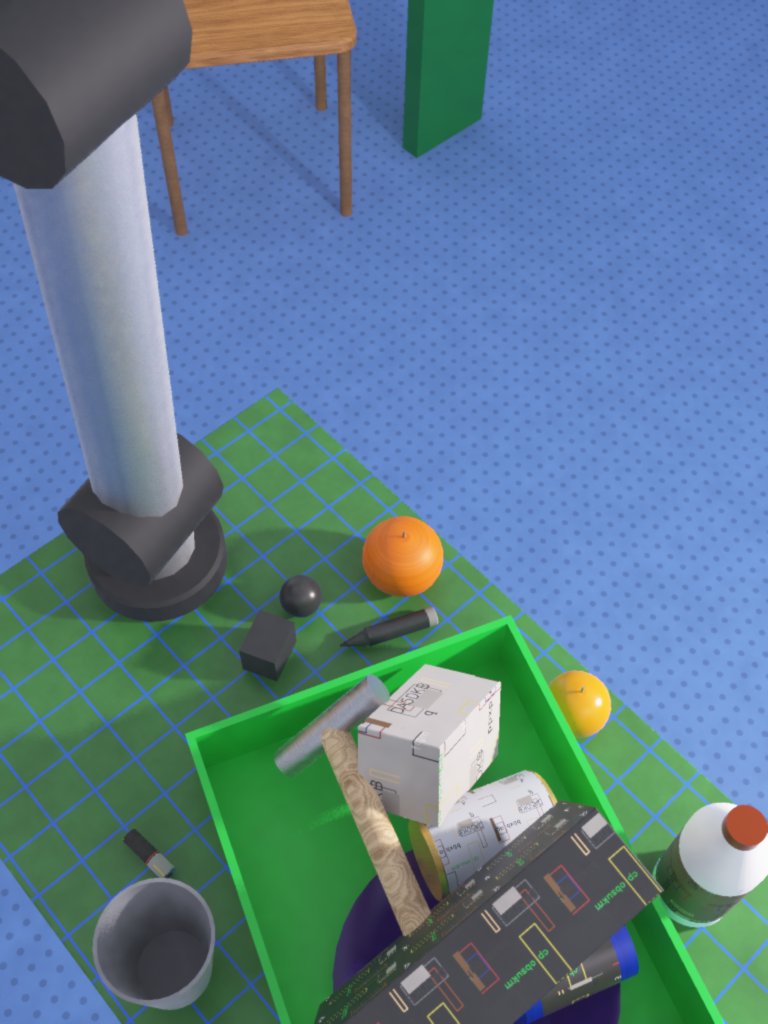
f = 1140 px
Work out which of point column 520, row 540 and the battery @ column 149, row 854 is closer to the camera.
the battery @ column 149, row 854
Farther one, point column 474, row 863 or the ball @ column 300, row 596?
the ball @ column 300, row 596
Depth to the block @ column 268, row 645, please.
about 1.035 m
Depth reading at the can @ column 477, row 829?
about 0.887 m
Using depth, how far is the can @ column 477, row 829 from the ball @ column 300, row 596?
about 0.286 m
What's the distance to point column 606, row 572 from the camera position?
about 2.139 m
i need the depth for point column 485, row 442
about 2.298 m
